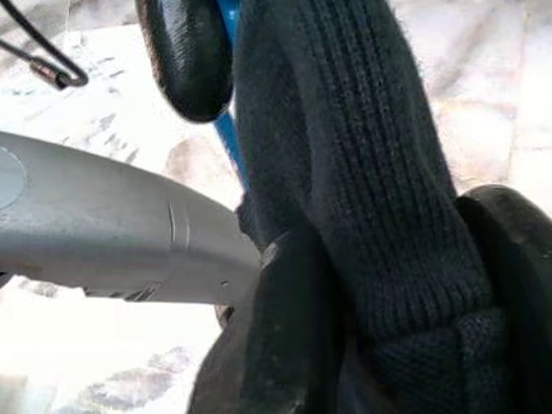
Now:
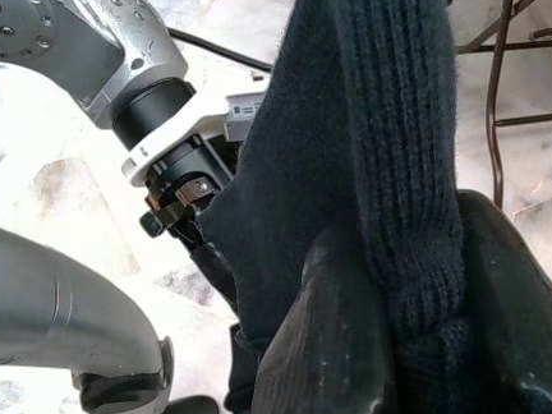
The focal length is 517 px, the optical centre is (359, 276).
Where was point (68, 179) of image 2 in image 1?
[193, 157]
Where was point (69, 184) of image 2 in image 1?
[195, 161]
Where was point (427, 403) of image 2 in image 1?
on the gripper
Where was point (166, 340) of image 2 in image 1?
hidden
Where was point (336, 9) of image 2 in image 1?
on the gripper
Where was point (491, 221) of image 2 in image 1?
on the gripper
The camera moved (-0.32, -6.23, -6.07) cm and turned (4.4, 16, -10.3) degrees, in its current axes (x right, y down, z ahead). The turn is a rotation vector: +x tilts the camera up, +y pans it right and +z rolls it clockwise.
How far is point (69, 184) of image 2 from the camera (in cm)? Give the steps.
Match in image 1: (195, 161)
Lens distortion: small
Without the rotation = (195, 161) rotated by (-4.4, -16, 10.3) degrees = (45, 145)
Shift in y = 145 − 184 = -39 px
Pixels from centre = 145 − 276 = -131 px
Depth = (focal length × move down − pixels from centre × move ahead) / shift = (517 × (-6.23) − (-131) × (-6.07)) / (-39) = (-3220.91 − 795.17) / (-39) = -4016.08 / (-39) = 103.0 cm
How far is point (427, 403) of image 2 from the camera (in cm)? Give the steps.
Match in image 1: it moves with the camera, so can't triangulate
Estimated depth ≈ 6.5 cm
